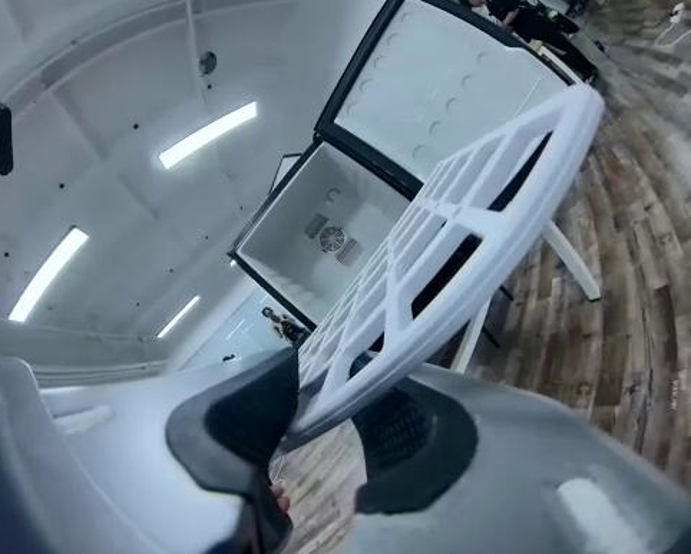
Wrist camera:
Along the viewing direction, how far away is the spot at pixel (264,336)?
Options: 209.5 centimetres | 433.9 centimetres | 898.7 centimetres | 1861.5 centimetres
433.9 centimetres
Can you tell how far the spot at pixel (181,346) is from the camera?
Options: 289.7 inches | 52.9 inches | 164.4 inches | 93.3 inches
164.4 inches
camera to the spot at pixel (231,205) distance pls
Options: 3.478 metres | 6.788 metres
3.478 metres
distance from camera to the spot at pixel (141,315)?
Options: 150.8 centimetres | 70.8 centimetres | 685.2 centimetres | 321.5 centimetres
321.5 centimetres
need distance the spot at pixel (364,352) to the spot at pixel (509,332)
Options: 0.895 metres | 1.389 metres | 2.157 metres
1.389 metres
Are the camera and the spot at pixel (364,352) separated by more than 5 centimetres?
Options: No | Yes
Yes
